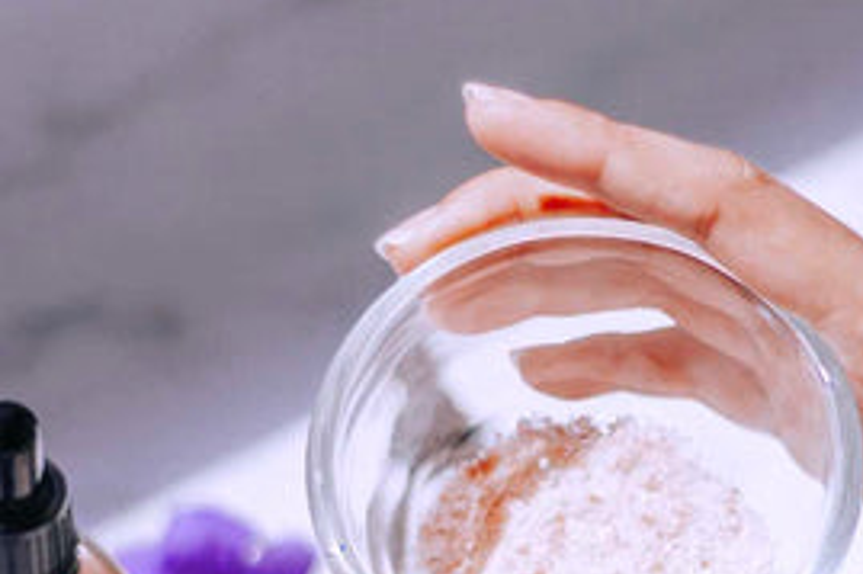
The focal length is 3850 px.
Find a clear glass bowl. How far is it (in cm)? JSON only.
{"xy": [482, 392], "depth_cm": 78.8}
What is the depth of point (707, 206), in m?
0.772
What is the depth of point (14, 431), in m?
0.708
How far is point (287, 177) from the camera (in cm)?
91.4
